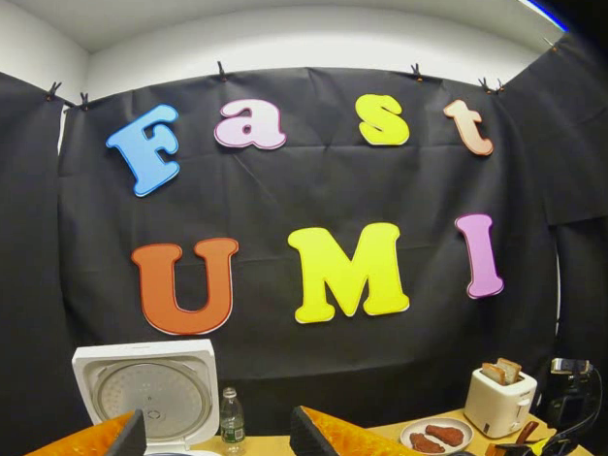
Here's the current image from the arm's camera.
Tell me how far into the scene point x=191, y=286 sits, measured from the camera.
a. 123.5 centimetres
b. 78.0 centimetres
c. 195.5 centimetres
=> b
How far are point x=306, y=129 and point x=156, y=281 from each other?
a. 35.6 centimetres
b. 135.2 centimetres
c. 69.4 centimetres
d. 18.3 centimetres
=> c
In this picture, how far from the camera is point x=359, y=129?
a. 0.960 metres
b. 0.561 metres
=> a
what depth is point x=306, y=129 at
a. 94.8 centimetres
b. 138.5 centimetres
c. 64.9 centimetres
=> a
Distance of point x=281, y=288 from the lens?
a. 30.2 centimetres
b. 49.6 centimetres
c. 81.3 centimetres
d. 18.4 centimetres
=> c
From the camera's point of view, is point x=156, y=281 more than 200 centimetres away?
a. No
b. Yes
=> a
